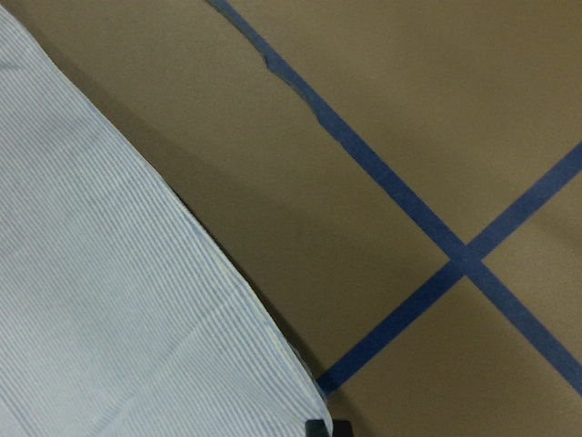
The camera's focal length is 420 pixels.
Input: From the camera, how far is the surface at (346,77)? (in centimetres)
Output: About 21.8 cm.
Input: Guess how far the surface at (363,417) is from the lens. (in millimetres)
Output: About 207 mm.
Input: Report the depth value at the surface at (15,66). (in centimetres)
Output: About 24.6 cm.
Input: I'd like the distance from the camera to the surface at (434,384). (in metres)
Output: About 0.203 m.
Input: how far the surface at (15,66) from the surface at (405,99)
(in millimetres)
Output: About 224 mm.
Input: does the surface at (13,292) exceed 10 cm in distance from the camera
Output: Yep.
